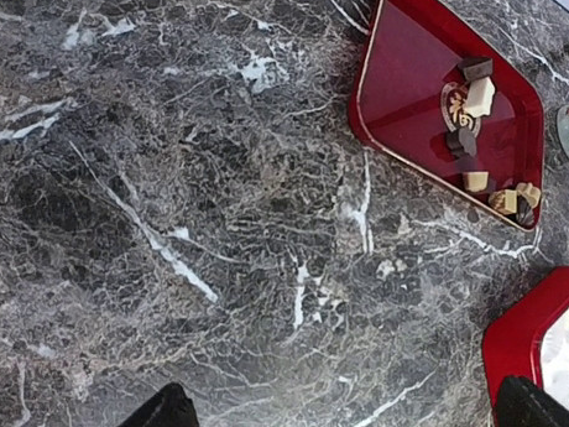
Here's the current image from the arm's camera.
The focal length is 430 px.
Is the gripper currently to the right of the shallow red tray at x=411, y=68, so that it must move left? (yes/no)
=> No.
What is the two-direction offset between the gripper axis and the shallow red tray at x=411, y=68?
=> 5.7 cm to the right, 3.4 cm up.
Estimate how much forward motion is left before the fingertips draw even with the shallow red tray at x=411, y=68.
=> Roughly 28.8 cm.
